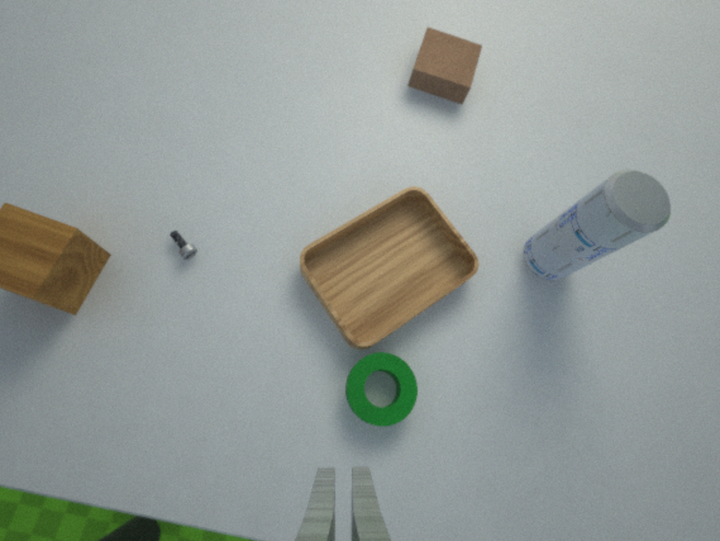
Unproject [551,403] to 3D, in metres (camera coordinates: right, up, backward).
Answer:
(0.180, -0.125, -0.395)

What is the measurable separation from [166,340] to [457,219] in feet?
1.02

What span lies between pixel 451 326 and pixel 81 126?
429 millimetres

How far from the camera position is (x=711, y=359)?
43.0 cm

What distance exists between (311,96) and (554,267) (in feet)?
1.04

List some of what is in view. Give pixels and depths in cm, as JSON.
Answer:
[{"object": "tray", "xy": [386, 266], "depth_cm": 41.5}, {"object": "box", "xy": [444, 66], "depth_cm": 47.2}, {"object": "bolt", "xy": [184, 246], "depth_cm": 38.8}, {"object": "can", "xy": [599, 224], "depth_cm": 32.9}, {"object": "cube", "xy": [36, 259], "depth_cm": 31.8}]

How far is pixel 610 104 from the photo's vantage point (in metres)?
0.52

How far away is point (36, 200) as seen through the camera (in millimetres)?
395

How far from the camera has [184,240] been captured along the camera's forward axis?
39.2cm

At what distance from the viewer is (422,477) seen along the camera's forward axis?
362 millimetres

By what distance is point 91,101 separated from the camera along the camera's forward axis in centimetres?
43.5

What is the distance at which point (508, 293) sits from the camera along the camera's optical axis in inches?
16.73

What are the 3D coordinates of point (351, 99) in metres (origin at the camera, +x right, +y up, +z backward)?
(-0.010, 0.197, -0.476)

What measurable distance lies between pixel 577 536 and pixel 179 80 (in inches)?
23.36

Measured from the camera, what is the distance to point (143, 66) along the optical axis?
0.46 metres
